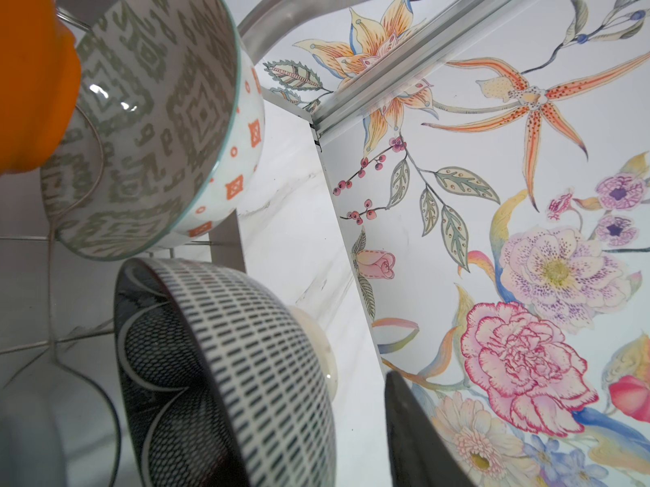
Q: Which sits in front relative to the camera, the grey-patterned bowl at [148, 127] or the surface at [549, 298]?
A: the grey-patterned bowl at [148, 127]
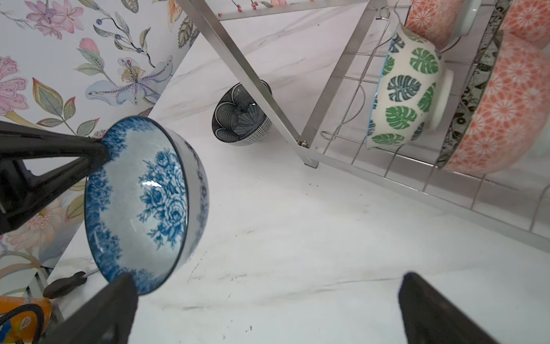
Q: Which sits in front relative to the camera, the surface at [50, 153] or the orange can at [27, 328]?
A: the surface at [50, 153]
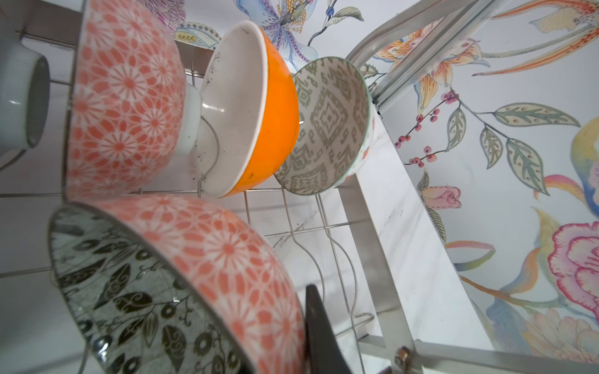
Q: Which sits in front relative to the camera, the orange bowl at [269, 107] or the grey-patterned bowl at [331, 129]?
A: the orange bowl
